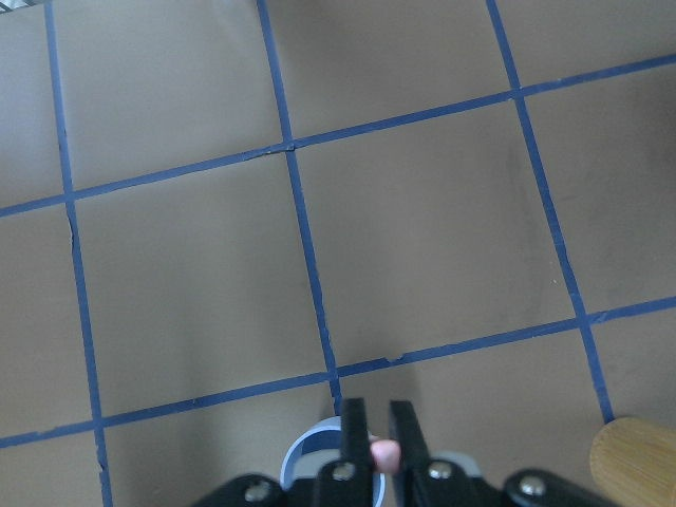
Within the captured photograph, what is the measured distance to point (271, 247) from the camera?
0.502m

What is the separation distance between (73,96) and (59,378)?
0.305 m

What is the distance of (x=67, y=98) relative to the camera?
543 mm

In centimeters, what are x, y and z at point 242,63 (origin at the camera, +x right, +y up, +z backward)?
(-10.6, 20.6, -53.3)

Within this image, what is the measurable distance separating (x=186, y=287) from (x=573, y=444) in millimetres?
402

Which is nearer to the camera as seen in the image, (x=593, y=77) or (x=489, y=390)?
(x=489, y=390)

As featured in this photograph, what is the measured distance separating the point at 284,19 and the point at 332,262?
0.896ft

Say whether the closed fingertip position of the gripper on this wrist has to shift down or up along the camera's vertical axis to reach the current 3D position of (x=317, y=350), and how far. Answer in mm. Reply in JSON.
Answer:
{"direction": "down", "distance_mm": 38}

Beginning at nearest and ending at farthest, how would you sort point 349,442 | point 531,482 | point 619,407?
point 531,482
point 349,442
point 619,407

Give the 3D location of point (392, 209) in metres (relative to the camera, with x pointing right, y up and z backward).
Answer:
(0.053, 0.045, -0.498)

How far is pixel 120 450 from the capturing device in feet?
1.594

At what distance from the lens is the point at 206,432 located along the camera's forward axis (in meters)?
0.481

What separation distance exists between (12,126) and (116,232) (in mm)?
179

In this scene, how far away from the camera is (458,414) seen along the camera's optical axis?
1.527 ft

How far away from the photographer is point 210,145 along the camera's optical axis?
1.715ft

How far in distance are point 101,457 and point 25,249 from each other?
23.2 centimetres

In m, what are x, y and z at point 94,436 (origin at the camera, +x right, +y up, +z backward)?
(-0.246, -0.183, -0.490)

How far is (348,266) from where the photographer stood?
0.493m

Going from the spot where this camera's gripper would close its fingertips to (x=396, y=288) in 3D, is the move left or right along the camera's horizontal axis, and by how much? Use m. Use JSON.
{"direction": "right", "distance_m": 0.044}

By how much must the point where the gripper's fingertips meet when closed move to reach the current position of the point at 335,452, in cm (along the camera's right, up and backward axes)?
(-1.6, -12.0, -27.9)

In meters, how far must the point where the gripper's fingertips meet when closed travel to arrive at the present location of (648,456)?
0.319

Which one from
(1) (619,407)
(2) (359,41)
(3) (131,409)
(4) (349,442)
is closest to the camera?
(4) (349,442)

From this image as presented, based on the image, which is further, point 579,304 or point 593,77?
point 593,77

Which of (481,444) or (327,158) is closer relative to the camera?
(481,444)

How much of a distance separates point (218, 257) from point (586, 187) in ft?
1.235

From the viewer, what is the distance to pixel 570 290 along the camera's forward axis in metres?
0.473

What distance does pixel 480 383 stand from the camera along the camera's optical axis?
0.468 m
